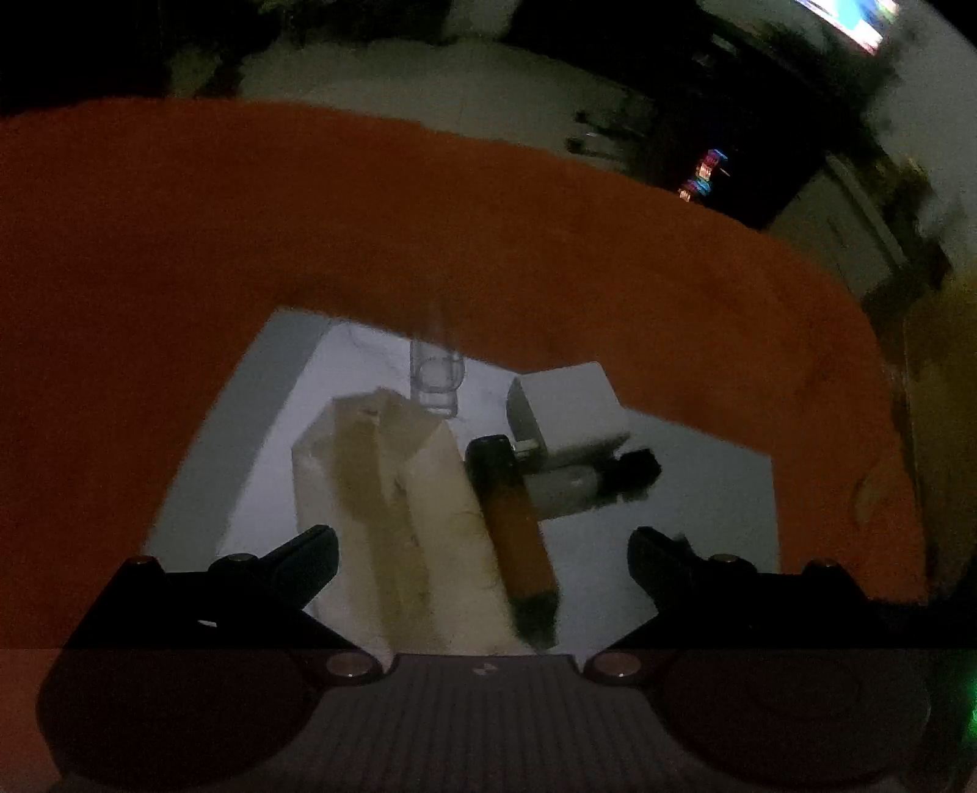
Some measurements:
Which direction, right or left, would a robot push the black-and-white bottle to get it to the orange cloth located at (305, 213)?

Left

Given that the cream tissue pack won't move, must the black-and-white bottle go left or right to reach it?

Left

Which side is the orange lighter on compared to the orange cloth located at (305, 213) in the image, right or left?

Right

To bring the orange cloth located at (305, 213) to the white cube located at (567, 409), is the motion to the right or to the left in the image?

Right

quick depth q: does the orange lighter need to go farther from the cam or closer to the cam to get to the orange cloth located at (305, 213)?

Farther

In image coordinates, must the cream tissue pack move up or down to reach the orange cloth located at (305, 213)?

Up

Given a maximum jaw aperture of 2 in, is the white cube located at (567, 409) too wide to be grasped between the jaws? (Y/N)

Y

